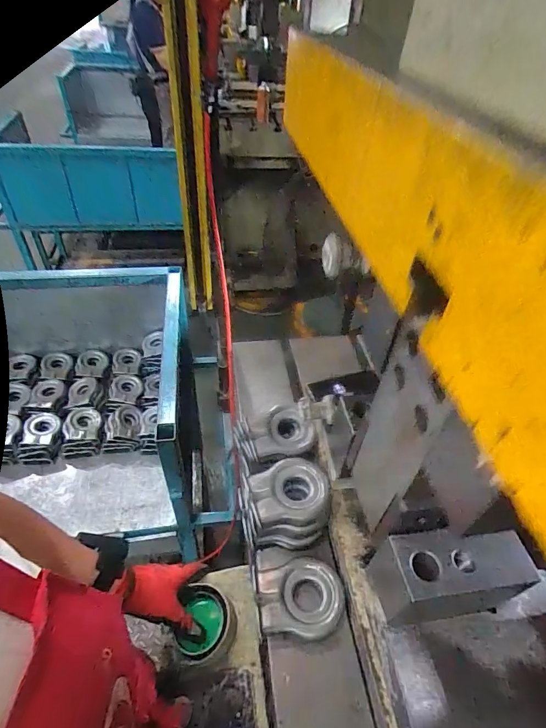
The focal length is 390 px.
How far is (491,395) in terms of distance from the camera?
0.17 m

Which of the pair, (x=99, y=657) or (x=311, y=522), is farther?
(x=311, y=522)

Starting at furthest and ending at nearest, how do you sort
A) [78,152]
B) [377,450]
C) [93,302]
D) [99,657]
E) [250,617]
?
[78,152]
[93,302]
[377,450]
[250,617]
[99,657]

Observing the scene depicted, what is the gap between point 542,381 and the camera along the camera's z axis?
139 millimetres

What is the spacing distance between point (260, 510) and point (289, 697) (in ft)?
0.71

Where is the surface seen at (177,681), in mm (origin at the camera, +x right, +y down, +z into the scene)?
(-121, 403, 499)

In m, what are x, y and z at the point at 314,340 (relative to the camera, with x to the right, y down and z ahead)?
(0.097, -0.054, 0.917)

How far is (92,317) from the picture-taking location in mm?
1227

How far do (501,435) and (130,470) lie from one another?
3.658 ft

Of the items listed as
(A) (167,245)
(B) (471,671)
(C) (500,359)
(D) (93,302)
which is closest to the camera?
(C) (500,359)

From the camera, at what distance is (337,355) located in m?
0.87

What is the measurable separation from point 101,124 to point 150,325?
1.66 meters

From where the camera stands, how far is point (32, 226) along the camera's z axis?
200.6 centimetres

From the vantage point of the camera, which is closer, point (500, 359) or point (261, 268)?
point (500, 359)

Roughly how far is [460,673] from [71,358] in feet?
4.11

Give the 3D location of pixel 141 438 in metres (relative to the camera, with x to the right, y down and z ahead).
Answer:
(-0.374, 0.213, 1.119)

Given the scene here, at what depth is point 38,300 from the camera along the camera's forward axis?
3.567ft

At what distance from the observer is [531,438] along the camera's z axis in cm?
14.6

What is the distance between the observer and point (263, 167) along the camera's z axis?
85.79 inches

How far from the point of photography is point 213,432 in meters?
1.93

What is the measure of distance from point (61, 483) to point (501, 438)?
114.3 centimetres

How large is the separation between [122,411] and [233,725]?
0.86m

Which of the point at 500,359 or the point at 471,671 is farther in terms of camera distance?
the point at 471,671
